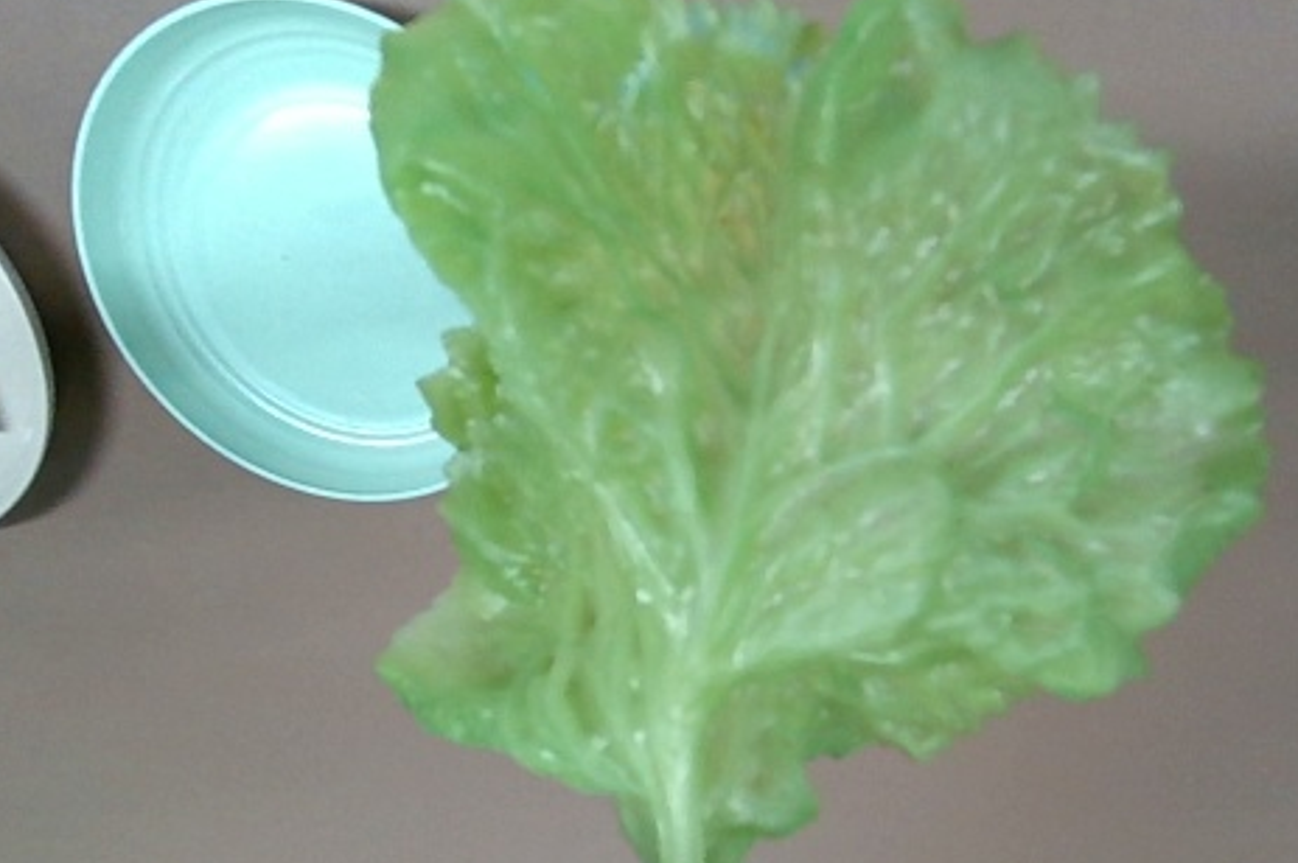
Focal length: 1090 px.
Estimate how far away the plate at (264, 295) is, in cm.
41.5
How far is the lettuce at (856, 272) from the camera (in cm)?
13.1
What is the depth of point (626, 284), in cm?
11.8
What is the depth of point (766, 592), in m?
0.124
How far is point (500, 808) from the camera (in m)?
0.576
